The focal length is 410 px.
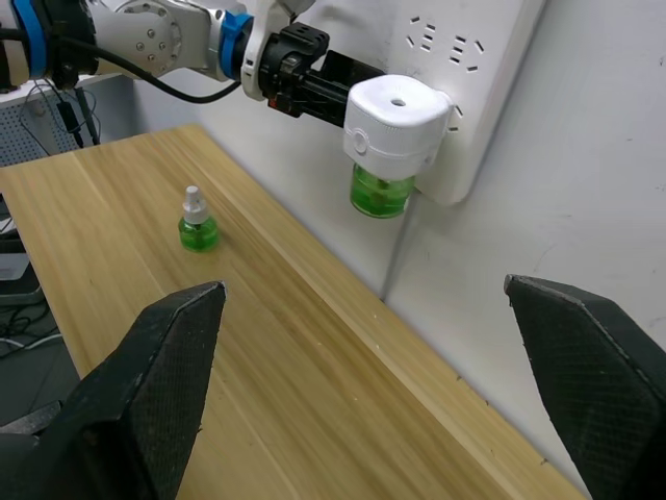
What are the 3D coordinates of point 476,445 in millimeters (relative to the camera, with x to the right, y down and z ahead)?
(133, 185, 377)

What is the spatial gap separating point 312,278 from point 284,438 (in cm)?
18.7

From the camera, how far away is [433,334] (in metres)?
0.445

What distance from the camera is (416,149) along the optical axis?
237 millimetres

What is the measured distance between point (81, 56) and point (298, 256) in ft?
1.020

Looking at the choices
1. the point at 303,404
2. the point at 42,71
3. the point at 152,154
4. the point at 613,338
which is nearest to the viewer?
the point at 613,338

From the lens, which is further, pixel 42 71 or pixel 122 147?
pixel 122 147

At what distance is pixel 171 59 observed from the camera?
0.299m

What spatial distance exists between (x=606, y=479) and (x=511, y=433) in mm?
372

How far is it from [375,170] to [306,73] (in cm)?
9.6

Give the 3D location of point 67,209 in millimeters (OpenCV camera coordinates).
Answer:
(-361, -50, 544)

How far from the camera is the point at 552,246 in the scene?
0.289 meters

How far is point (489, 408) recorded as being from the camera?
40.4 cm

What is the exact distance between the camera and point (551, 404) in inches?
3.28

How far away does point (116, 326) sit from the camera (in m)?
0.422

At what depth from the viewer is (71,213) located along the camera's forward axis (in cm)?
54.0

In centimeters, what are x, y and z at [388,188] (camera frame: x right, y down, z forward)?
(3.5, -3.7, 25.6)

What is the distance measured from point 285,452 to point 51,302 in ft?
0.995

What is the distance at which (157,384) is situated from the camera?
0.065 metres

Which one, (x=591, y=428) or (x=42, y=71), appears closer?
(x=591, y=428)

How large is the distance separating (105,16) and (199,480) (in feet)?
1.140

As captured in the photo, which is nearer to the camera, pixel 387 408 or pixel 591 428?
pixel 591 428

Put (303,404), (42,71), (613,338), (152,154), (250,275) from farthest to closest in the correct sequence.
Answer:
(152,154) → (250,275) → (303,404) → (42,71) → (613,338)
